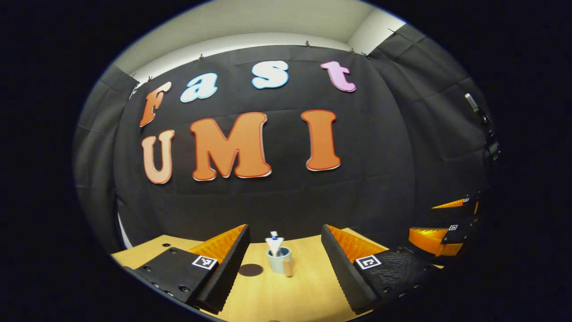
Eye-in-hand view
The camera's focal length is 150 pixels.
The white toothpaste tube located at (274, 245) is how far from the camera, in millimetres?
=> 395
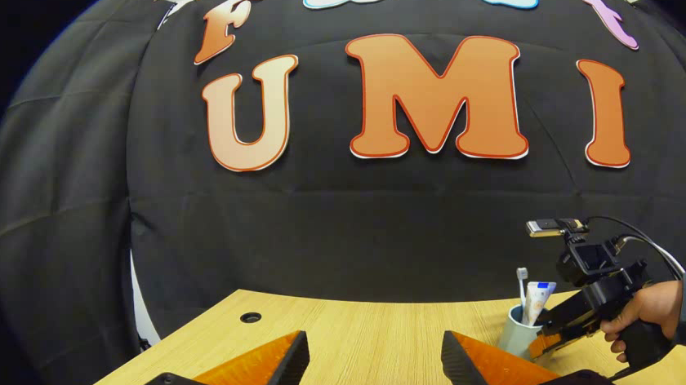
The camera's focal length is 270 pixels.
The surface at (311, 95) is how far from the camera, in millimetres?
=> 580
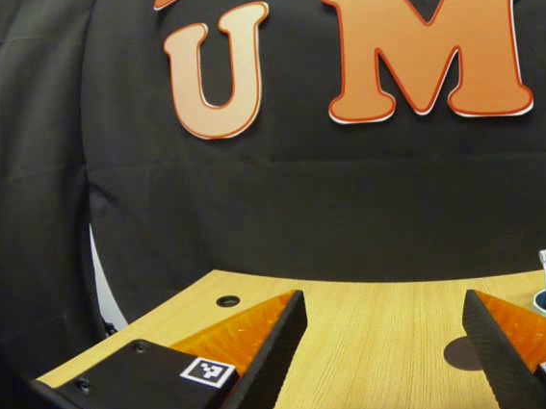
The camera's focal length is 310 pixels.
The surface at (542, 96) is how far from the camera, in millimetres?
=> 351
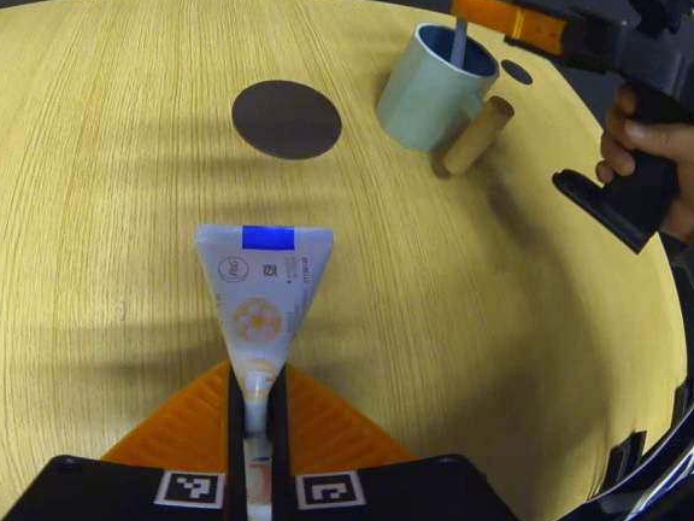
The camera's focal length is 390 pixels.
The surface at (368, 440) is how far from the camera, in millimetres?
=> 103
